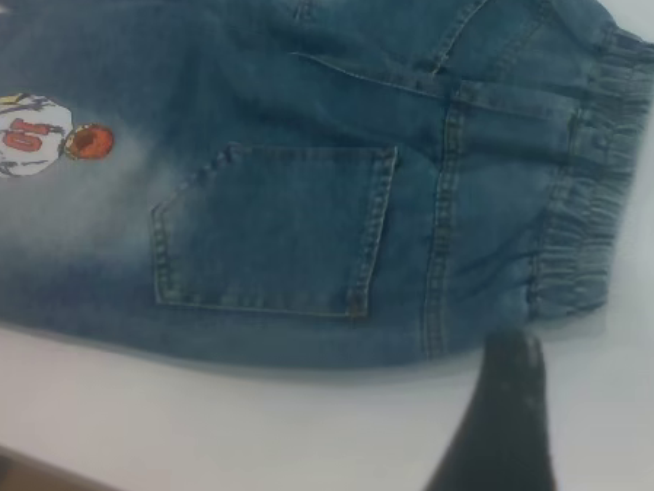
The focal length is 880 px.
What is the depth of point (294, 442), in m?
0.442
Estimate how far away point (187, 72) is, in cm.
56.8
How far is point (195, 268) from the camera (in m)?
0.488
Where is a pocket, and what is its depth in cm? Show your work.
Pixel: (273, 229)
Endpoints: (153, 227), (380, 233)
Size in pixels = sqrt((380 - 153)**2 + (233 - 227)**2) = 227 px
Real size ~ 12.8 cm
Distance = focal length * real size / size in pixels = 880 * 12.8 / 227 = 49.6 cm
